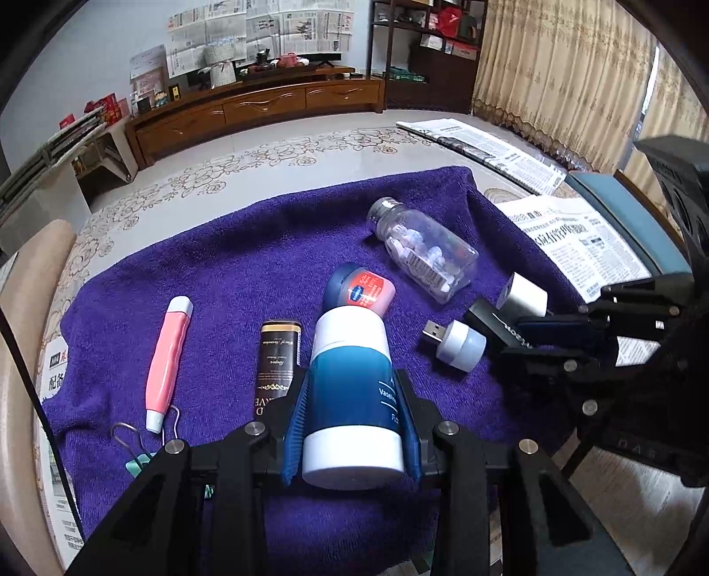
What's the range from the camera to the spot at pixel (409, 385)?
Approximately 10.0 cm
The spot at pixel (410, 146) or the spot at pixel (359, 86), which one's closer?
The spot at pixel (410, 146)
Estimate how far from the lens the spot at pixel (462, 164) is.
Approximately 31.4 cm
